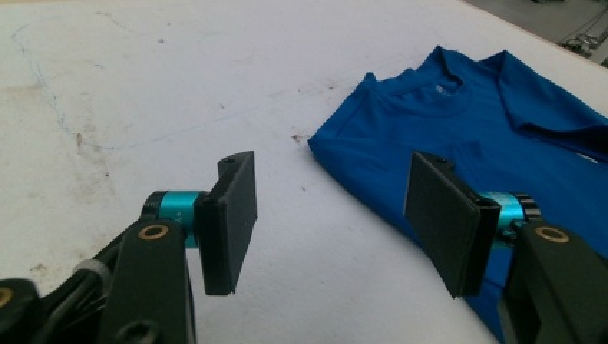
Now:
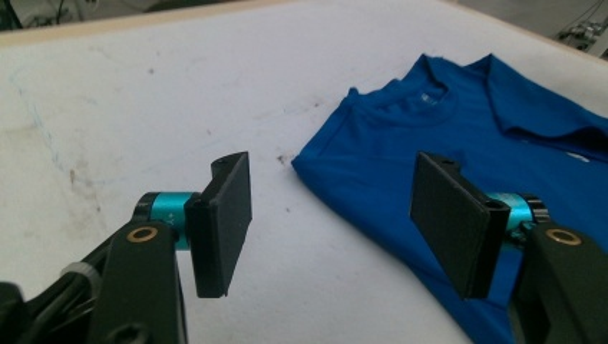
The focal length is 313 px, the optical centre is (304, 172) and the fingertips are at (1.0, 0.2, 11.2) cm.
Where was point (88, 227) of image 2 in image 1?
[96, 192]
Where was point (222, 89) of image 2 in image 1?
[236, 65]
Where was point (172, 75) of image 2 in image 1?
[184, 46]
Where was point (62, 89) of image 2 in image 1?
[67, 51]
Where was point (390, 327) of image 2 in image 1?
[407, 310]
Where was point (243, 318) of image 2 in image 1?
[258, 294]
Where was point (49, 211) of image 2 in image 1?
[54, 173]
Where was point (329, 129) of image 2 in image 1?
[345, 111]
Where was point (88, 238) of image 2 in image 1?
[96, 203]
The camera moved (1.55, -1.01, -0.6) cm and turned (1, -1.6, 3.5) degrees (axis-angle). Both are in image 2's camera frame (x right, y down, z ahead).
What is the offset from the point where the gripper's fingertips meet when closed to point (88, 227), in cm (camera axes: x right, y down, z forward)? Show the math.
In image 1: (96, 192)
Lens distortion: small
Without the rotation = (96, 192) rotated by (-1, 1.6, -3.5) degrees = (110, 209)
Shift in x = 110 − 88 = 22 px
Pixels from centre = 110 − 304 = -194 px
Depth = (focal length × move right − pixels from centre × move ahead) ÷ shift = (313 × 1.55 − (-194) × (-0.6)) ÷ 22 = (485.15 − 116.4) ÷ 22 = 368.75 ÷ 22 = 16.8 cm
Right of the camera ≈ -11.8 cm
Down from the camera ≈ 3.0 cm
Offset = (right, down, depth) − fingertips = (-11.8, 3.0, 16.8) − (1.0, 0.2, 11.2) = (-12.8, 2.8, 5.6) cm
Between the fingers? no
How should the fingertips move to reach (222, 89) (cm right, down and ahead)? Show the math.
In image 1: (236, 65)
Lens distortion: small
Without the rotation = (236, 65) rotated by (-1, 1.6, -3.5) degrees = (239, 76)
Shift in x = 239 − 222 = 17 px
Pixels from centre = 239 − 304 = -65 px
Depth = (focal length × move right − pixels from centre × move ahead) ÷ shift = (313 × 1.55 − (-65) × (-0.6)) ÷ 17 = (485.15 − 39) ÷ 17 = 446.15 ÷ 17 = 26.2 cm
Right of the camera = (x − centre x) × depth ÷ focal length = (222 − 304) × 26.2 ÷ 313 = -6.9 cm
Down from the camera = (y − centre y) × depth ÷ focal length = (89 − 172) × 26.2 ÷ 313 = -6.9 cm
Offset = (right, down, depth) − fingertips = (-6.9, -6.9, 26.2) − (1.0, 0.2, 11.2) = (-7.9, -7.1, 15.0) cm
Between the fingers? no
